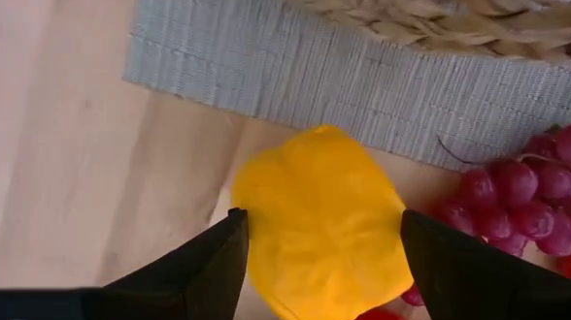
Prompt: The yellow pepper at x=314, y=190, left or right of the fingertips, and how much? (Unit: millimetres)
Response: 6 millimetres left

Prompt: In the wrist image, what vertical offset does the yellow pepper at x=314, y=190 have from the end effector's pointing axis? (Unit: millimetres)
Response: 10 millimetres up

